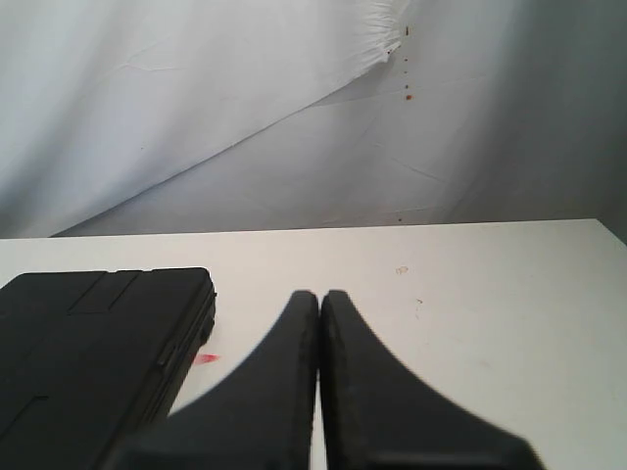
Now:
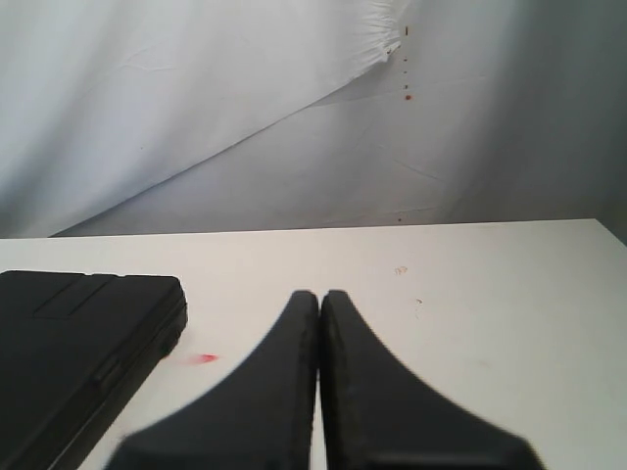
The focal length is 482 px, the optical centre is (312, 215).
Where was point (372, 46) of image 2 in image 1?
[373, 46]
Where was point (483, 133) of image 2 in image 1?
[483, 133]
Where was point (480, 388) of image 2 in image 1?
[481, 387]
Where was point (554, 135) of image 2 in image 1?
[554, 135]
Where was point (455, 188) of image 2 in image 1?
[455, 188]
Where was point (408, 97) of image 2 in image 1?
[408, 97]
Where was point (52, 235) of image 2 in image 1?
[52, 235]
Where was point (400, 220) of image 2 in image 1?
[400, 220]
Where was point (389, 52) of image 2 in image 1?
[389, 52]
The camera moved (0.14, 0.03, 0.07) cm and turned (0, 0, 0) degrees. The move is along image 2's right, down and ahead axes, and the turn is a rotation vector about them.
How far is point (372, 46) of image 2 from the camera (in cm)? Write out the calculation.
Same point in image 1: (373, 46)
Lens distortion: small
Without the rotation = (373, 46) rotated by (0, 0, 0) degrees = (373, 46)
Disparity in x = 373 − 372 = 1 px, too small to triangulate
Estimated depth ≈ 82.0 cm
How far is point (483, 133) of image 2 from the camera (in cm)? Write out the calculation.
Same point in image 1: (483, 133)
Lens distortion: small
Without the rotation = (483, 133) rotated by (0, 0, 0) degrees = (483, 133)
Disparity in x = 483 − 483 = 0 px, too small to triangulate
Estimated depth ≈ 88.5 cm
